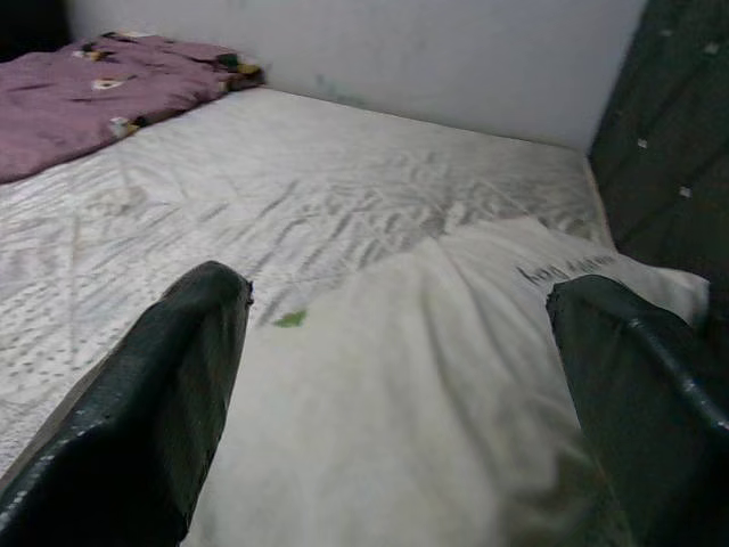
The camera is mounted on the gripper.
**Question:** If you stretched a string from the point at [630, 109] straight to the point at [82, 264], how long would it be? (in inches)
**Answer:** Around 43.6 in.

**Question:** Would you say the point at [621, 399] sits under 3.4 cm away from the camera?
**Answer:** no

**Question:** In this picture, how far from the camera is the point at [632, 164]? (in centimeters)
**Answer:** The camera is 91.5 cm from the point at [632, 164].

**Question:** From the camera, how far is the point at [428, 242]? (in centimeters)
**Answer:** The point at [428, 242] sits about 55.5 cm away.

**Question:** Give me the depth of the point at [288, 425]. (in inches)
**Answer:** About 13.3 in from the camera.

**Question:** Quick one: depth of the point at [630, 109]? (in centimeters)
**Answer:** 102.5 cm, roughly.

